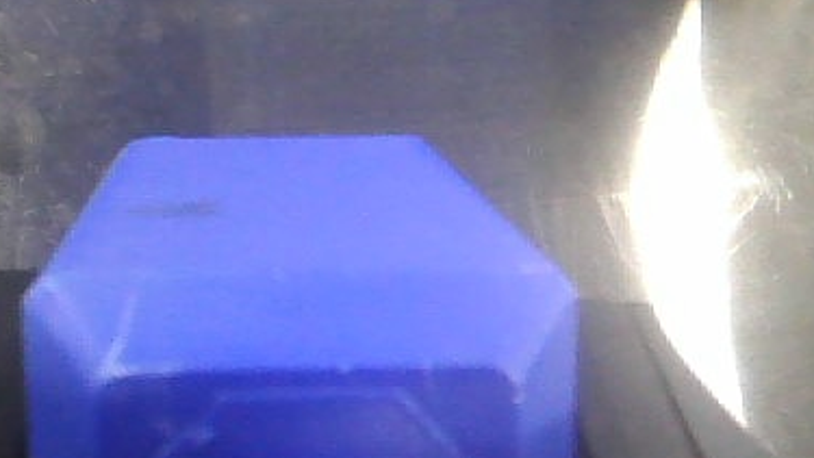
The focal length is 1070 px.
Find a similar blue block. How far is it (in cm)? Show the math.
Pixel: (304, 352)
Opposite edges: (29, 417), (571, 417)
Apparent span = 571 − 29 = 542 px
Physical span ≈ 4.2 cm
Depth = focal length × physical span ÷ apparent span = 1070 × 4.2 ÷ 542 = 8.3 cm
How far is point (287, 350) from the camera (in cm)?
7.8
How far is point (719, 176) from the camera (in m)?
0.379
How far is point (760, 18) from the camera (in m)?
0.430
